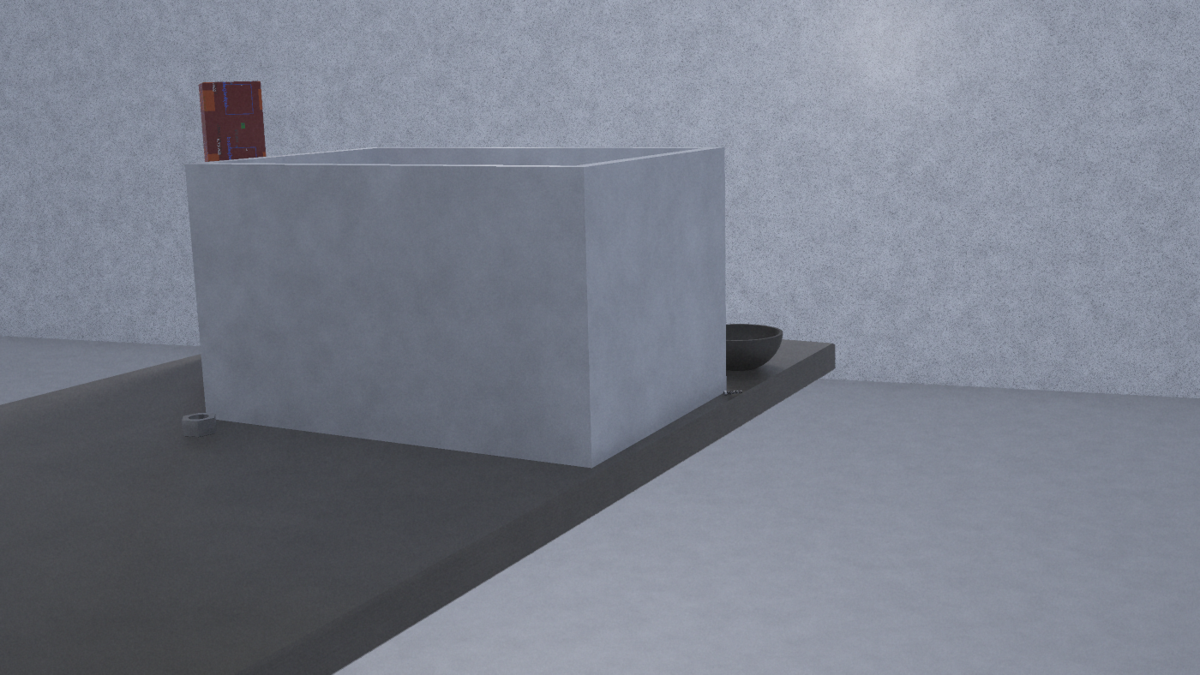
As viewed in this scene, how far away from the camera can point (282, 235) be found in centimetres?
105.1

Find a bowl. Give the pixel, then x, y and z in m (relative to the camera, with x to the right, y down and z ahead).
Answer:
(750, 349), at (0.143, 0.012, 1.233)

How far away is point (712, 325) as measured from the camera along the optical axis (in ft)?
3.739

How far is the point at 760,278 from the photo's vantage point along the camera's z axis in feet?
14.238

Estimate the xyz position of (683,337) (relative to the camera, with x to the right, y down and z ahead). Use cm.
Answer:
(7.0, 0.0, 108.5)

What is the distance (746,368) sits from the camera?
1253 mm

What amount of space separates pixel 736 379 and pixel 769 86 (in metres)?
3.134

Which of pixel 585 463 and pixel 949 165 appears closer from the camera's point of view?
pixel 585 463

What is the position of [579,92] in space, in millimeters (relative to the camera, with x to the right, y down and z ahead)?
(-72, -836, 4430)

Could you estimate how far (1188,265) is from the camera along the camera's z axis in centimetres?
389.0

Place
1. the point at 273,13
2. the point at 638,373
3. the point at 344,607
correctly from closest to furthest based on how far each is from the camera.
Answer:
1. the point at 344,607
2. the point at 638,373
3. the point at 273,13

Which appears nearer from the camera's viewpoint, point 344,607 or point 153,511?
point 344,607

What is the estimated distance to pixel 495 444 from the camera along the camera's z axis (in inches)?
38.97

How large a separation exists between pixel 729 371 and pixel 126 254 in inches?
174.84

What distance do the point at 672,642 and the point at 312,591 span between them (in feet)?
5.464

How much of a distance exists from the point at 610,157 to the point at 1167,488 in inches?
95.01

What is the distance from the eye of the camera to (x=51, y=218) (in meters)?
5.287

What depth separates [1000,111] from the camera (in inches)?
156.92
